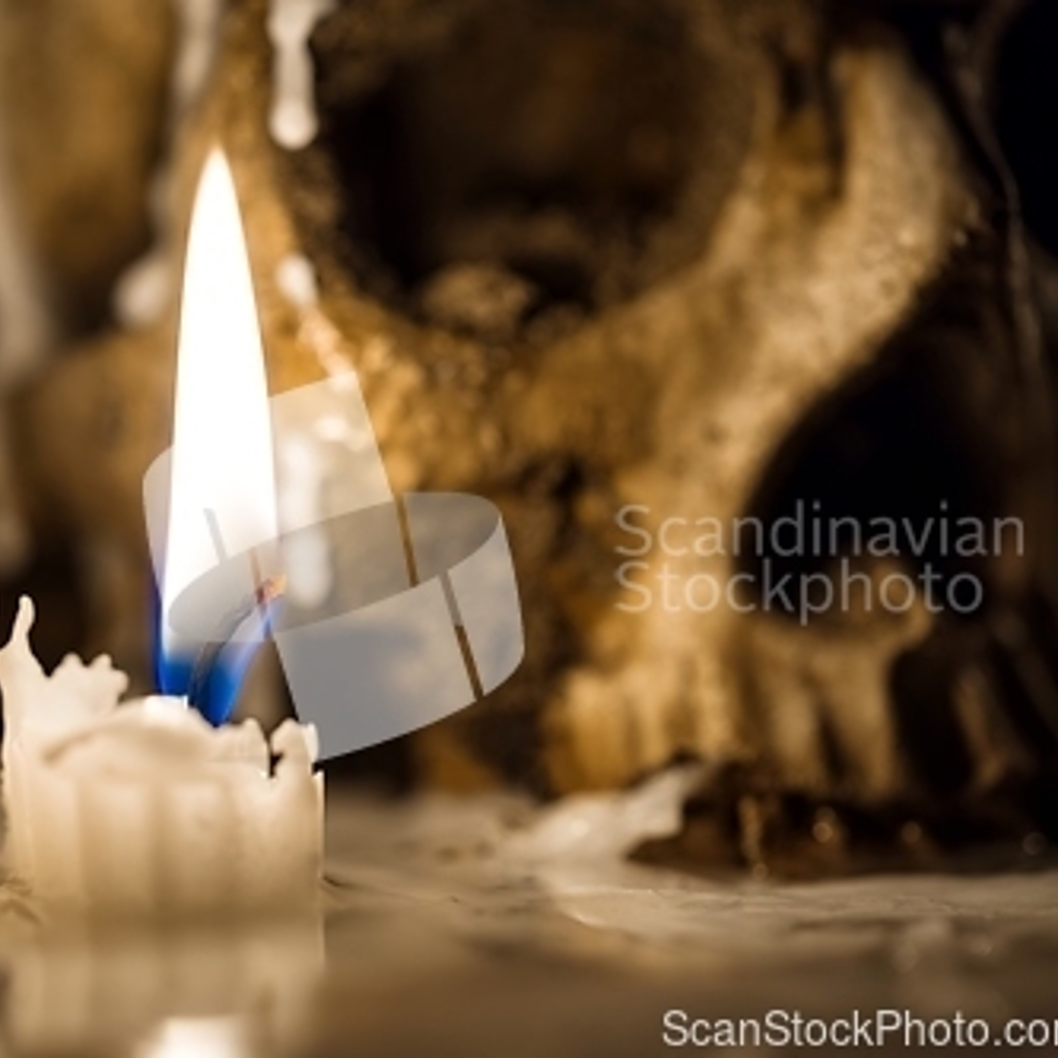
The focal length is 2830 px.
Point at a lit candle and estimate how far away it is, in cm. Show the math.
Location: (160, 751)
Opposite edges: (141, 910), (223, 160)
Apparent span = √((223 − 141)² + (910 − 160)²) = 754 px
True span ≈ 4.7 cm
Distance = focal length × true span / apparent span = 2830 × 4.7 / 754 = 17.6 cm
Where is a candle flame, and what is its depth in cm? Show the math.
Location: (217, 405)
Opposite edges: (166, 659), (223, 157)
Apparent span = √((223 − 166)² + (659 − 157)²) = 505 px
True span ≈ 3.5 cm
Distance = focal length × true span / apparent span = 2830 × 3.5 / 505 = 19.6 cm
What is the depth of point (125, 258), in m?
0.255
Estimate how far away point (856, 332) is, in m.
0.217
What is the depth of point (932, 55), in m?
0.215
